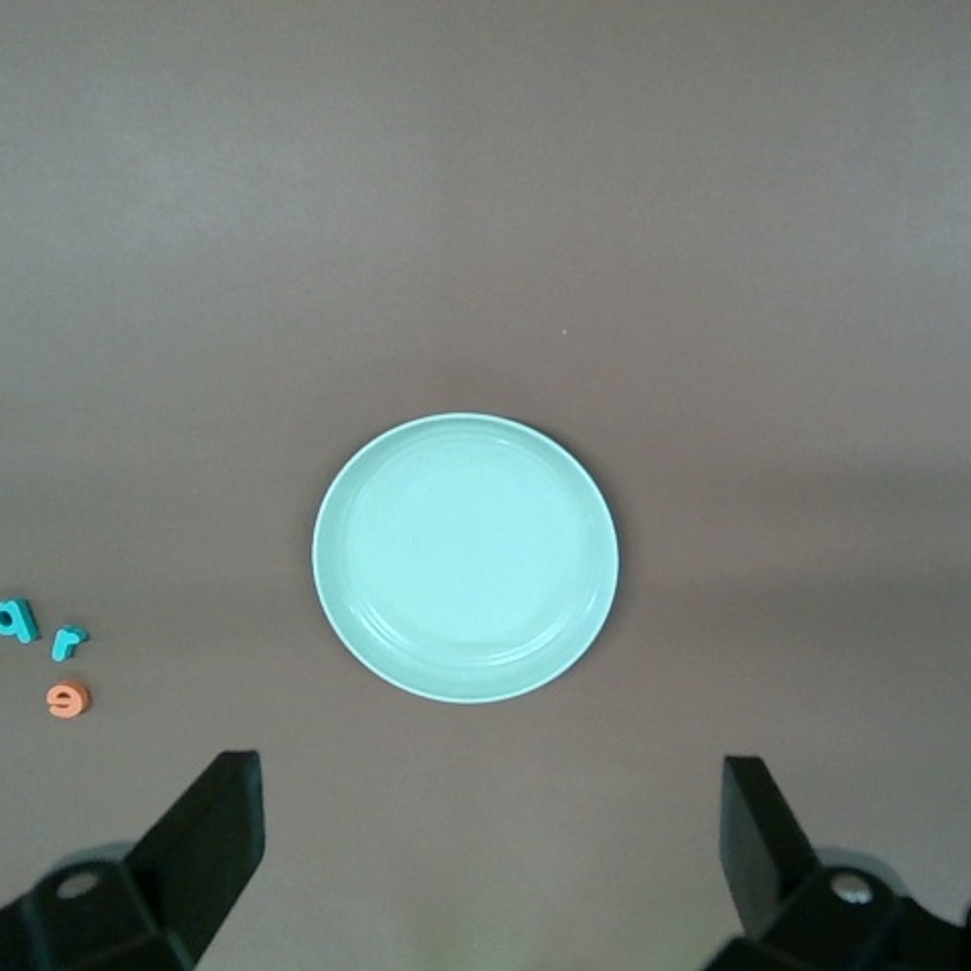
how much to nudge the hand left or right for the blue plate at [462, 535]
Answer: The lateral offset of the blue plate at [462, 535] from the gripper fingertips is 45 millimetres left.
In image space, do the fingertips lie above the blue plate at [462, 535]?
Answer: No.
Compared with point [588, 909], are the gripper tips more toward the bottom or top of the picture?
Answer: The gripper tips are nearer the top of the picture than point [588, 909].
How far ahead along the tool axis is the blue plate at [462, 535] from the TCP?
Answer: The gripper's remaining advance to be level with the blue plate at [462, 535] is 364 millimetres.
